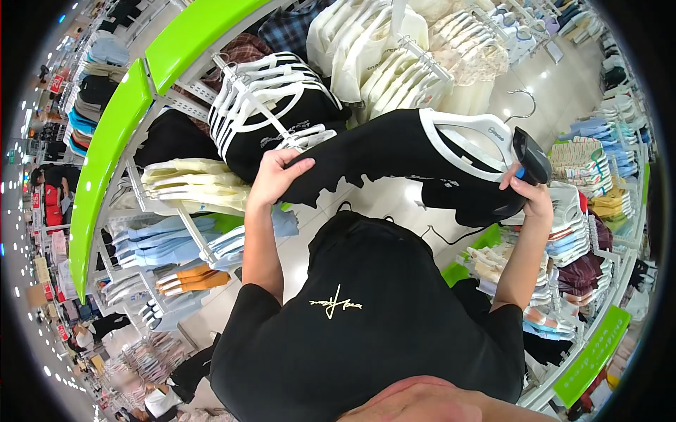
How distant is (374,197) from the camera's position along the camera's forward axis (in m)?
1.525

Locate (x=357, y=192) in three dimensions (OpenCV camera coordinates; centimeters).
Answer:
(16.6, -13.4, 155.9)

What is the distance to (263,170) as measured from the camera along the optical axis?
39.3 centimetres

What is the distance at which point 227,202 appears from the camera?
571mm

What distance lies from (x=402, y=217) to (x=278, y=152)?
4.078 ft

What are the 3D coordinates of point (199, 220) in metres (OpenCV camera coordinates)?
(-0.745, 0.055, 1.037)

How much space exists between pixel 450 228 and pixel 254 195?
1.510m

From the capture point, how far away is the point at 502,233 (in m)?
1.137

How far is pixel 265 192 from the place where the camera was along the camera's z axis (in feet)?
1.286

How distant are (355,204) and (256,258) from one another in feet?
3.924

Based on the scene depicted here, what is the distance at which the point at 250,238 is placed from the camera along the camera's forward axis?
0.416 metres

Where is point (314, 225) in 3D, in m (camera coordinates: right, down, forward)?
(-0.146, 0.105, 1.572)

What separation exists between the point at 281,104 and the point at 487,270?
0.980m

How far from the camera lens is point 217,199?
1.783 ft

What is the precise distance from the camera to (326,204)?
1.577 m

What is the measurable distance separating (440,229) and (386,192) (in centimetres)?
49.0

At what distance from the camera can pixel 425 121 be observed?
12.11 inches
